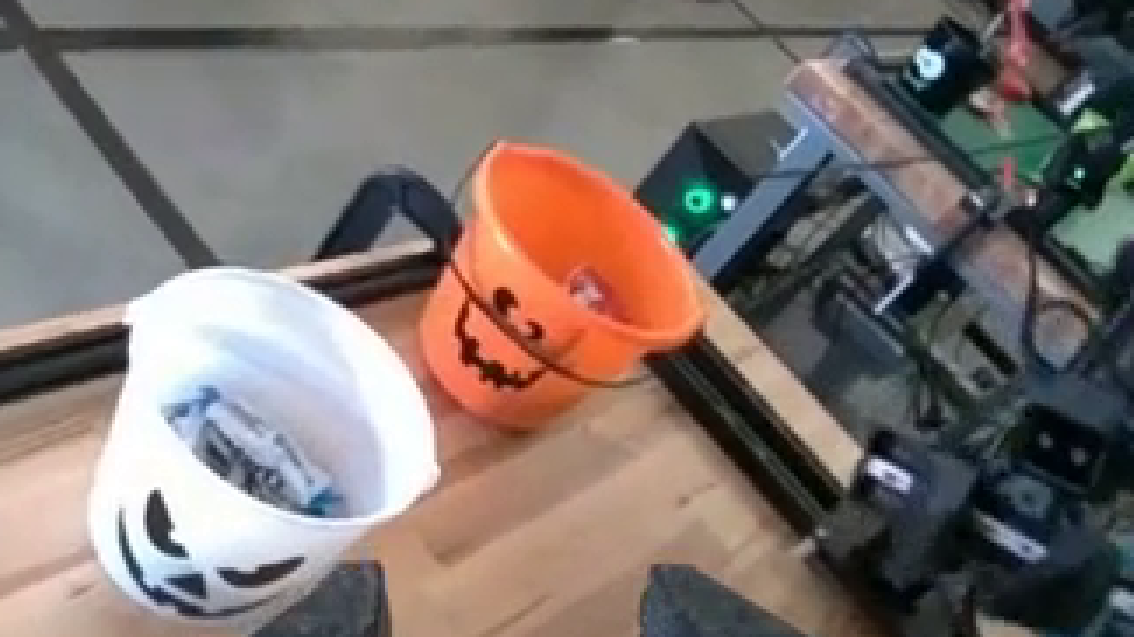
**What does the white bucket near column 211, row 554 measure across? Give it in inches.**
about 5.5 in

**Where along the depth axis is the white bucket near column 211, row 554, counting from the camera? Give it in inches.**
about 19.4 in

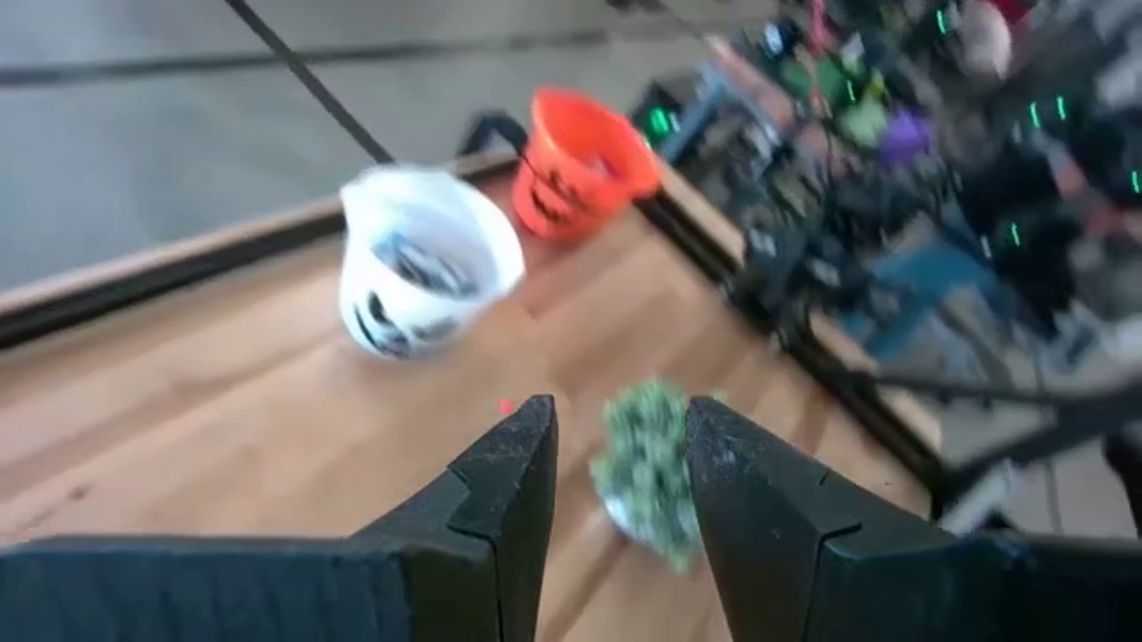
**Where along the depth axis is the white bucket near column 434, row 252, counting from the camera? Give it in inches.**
about 21.9 in

